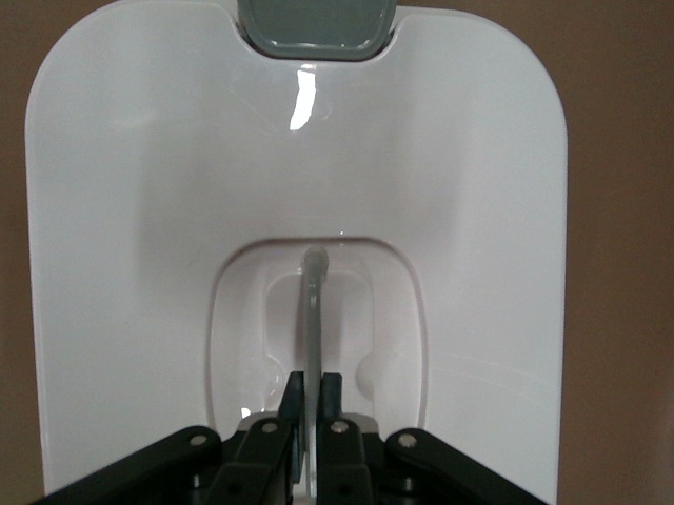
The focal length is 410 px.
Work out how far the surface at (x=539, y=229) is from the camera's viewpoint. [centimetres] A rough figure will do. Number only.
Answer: 18
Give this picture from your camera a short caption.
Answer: Gripper at a glossy white lid-like panel
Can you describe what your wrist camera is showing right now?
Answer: A black two-fingered gripper is closed around or lined up with a thin grey handle-like piece in the recess of a glossy white panel with rounded corners, which has a grey tab at its top edge and a brown surface behind it.
